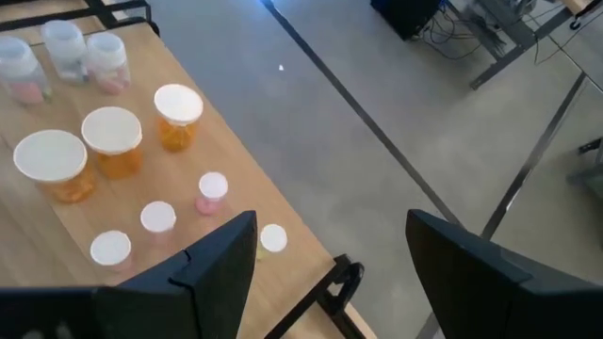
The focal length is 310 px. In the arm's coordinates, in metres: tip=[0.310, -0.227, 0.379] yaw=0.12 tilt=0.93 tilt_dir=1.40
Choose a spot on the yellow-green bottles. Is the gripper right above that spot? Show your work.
Yellow-green bottles: pixel (274, 238)
Where the gripper would land: (230, 300)
Offset right in the image: about 0.025 m
Offset up in the image: about 0.048 m
Image right, in the arm's axes = (cos(yaw), sin(yaw)) = (cos(0.12), sin(0.12)) = (0.993, 0.120)
Image up, in the arm's axes = (-sin(yaw), cos(yaw)) = (-0.120, 0.993)
Move = offset right * image right + offset up * image up = 0.025 * (0.993, 0.120) + 0.048 * (-0.120, 0.993) = (0.019, 0.051) m
New position = tip + move = (0.310, -0.227) + (0.019, 0.051) = (0.329, -0.176) m
Distance to move = sqrt(0.019^2 + 0.051^2) = 0.054 m
Lined up (within 0.02 m)? 0.054 >= 0.02, so no
